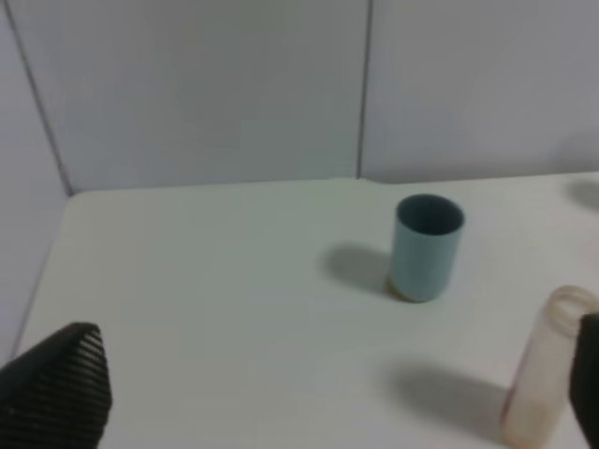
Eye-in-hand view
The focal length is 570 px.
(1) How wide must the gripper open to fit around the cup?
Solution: 60 mm.
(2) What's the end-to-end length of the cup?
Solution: 111 mm.
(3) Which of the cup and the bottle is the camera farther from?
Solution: The cup.
